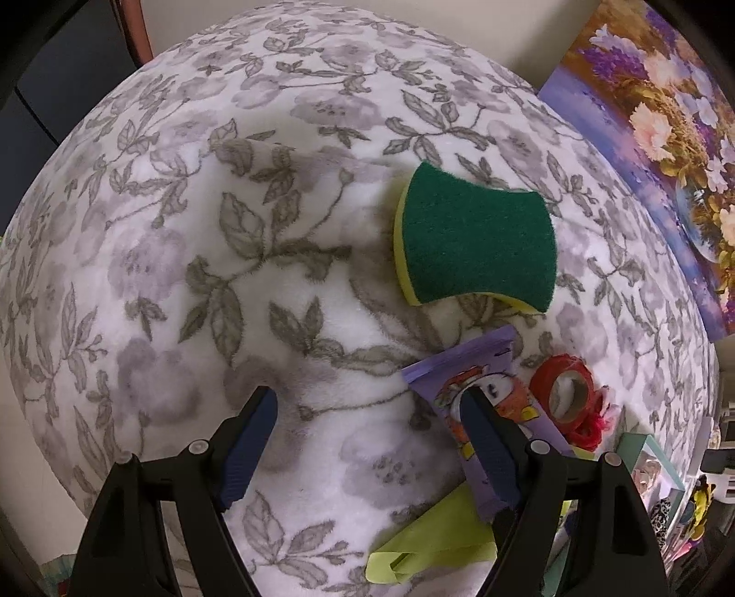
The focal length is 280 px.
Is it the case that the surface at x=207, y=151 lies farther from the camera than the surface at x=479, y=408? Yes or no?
yes

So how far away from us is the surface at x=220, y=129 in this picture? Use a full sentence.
The depth at the surface at x=220, y=129 is 0.170 meters.

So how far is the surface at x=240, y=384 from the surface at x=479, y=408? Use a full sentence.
The real-world distance between the surface at x=240, y=384 and the surface at x=479, y=408 is approximately 0.119 meters.

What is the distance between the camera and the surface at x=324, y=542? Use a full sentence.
The camera sees the surface at x=324, y=542 at a depth of 0.127 meters.

